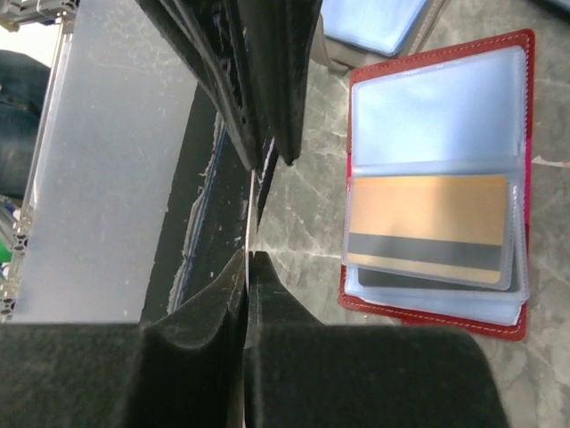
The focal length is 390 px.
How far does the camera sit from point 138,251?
0.415 metres

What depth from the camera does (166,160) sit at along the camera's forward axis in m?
0.397

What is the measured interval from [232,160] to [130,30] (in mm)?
282

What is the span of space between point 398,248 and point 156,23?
17.0 centimetres

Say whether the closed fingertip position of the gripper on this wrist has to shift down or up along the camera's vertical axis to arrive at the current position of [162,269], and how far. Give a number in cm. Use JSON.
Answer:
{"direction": "down", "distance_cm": 3.8}

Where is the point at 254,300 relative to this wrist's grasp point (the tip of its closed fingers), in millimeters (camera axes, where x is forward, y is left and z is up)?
(-55, -6, -3)

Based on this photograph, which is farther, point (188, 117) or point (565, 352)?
point (188, 117)

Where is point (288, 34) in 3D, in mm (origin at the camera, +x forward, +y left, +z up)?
(100, -1, 46)

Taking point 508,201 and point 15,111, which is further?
point 15,111

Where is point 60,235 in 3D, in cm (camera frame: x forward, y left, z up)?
(55.8, 33.6, -3.3)

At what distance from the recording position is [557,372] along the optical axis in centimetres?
18.5

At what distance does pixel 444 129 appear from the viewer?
0.715 feet

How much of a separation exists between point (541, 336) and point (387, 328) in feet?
0.656

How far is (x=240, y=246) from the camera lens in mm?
322

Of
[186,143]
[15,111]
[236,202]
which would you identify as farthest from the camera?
[15,111]

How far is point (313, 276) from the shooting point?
27.5cm

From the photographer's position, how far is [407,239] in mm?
224

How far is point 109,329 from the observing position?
3.3 cm

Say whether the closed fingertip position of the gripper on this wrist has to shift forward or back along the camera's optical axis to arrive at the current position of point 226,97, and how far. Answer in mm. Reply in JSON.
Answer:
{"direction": "back", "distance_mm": 39}

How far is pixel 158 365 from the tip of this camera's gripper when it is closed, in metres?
0.113

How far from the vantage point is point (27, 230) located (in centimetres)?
65.0

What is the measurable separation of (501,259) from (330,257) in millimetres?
106

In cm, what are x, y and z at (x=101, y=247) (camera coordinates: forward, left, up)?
(47.1, 23.0, -4.2)

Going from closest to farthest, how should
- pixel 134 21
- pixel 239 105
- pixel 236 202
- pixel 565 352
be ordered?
pixel 239 105
pixel 565 352
pixel 236 202
pixel 134 21

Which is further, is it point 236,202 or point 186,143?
point 186,143

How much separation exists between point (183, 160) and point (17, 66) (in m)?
0.825

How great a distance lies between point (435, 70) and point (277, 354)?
22.8 cm
